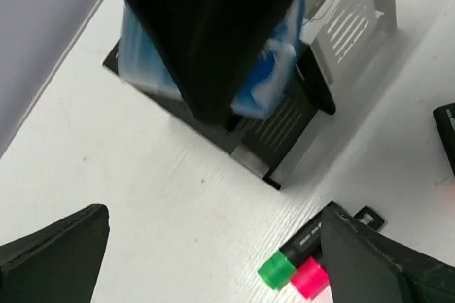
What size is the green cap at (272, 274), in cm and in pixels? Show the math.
True span ≈ 3.1 cm
Edge pixels: (265, 282), (287, 260)
Span in pixels = √((287 - 265)² + (282 - 260)²) = 31 px
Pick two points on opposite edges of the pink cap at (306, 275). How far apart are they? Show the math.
True span ≈ 2.8 cm
Edge pixels: (299, 268), (321, 290)
Span in pixels = √((321 - 299)² + (290 - 268)²) = 31 px
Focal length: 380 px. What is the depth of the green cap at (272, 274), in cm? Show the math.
Distance from the camera = focal length · true span / span in pixels = 380 · 3.1 / 31 = 38.0 cm
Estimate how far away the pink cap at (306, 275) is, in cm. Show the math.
Distance from the camera = focal length · true span / span in pixels = 380 · 2.8 / 31 = 34.3 cm
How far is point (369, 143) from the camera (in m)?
0.39
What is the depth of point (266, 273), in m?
0.38
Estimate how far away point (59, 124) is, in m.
0.60
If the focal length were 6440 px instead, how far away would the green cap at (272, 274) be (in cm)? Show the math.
Distance from the camera = focal length · true span / span in pixels = 6440 · 3.1 / 31 = 644.0 cm
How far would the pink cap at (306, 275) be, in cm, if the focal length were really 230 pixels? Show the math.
Distance from the camera = focal length · true span / span in pixels = 230 · 2.8 / 31 = 20.8 cm
